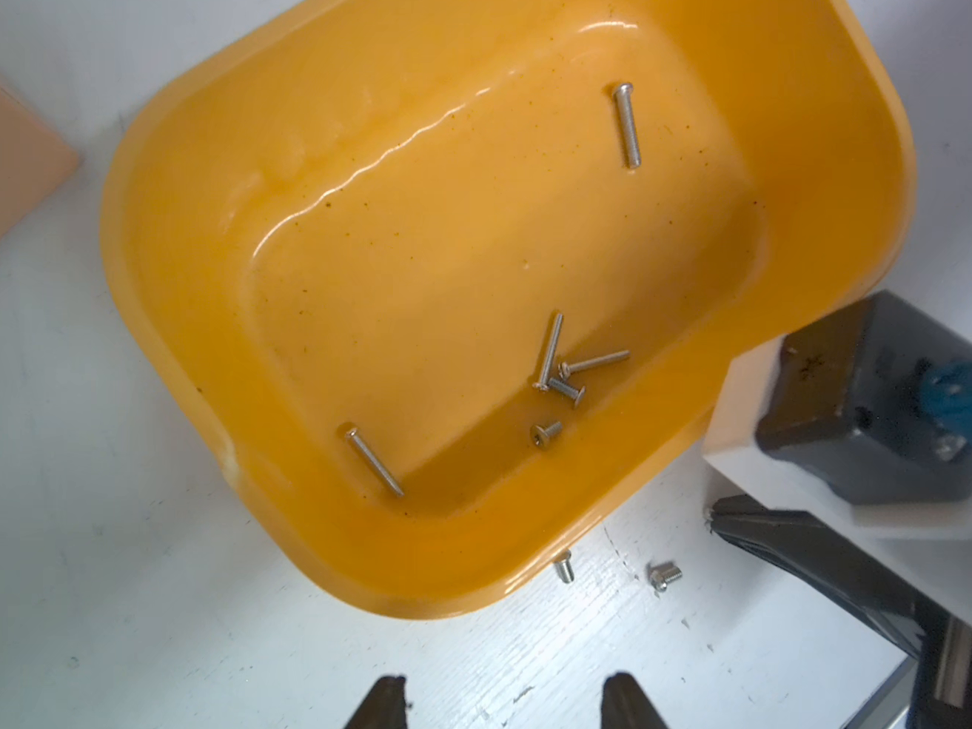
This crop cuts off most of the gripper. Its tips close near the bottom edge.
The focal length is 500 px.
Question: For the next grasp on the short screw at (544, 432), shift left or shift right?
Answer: right

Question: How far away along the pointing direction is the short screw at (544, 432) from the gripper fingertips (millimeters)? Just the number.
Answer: 120

